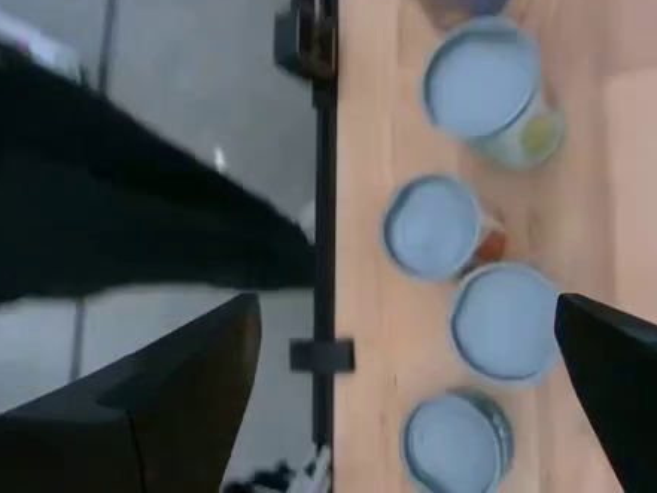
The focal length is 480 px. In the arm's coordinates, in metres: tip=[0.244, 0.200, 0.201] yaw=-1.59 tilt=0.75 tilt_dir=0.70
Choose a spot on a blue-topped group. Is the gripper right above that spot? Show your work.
Blue-topped group: at (507, 322)
Going straight down, the gripper lands at: (571, 313)
Offset right in the image ≈ -0.022 m
Offset up in the image ≈ -0.005 m
Image right, in the arm's axes = (cos(yaw), sin(yaw)) = (cos(-1.59), sin(-1.59)) = (-0.019, -1.000)
Image up, in the arm's axes = (-sin(yaw), cos(yaw)) = (1.000, -0.019)
Move = offset right × image right + offset up × image up = -0.022 × (-0.019, -1.000) + (-0.005) × (1.000, -0.019) = (-0.005, 0.022) m
Target = tip + move = (0.244, 0.200) + (-0.005, 0.022) = (0.239, 0.222) m
Length of the move = √((-0.005)² + 0.022²) = 0.023 m
Lined up (within 0.02 m)? 0.023 ≥ 0.02, so no
